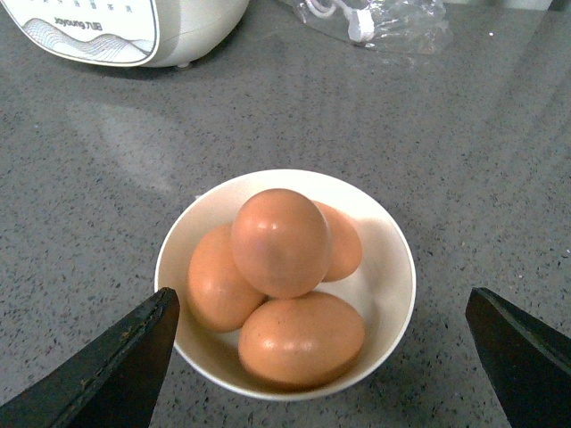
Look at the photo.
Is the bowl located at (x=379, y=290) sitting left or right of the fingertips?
Right.
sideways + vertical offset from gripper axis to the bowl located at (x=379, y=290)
Right 3.9 cm, then down 5.2 cm.
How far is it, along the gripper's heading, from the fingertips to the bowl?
6.2 cm.
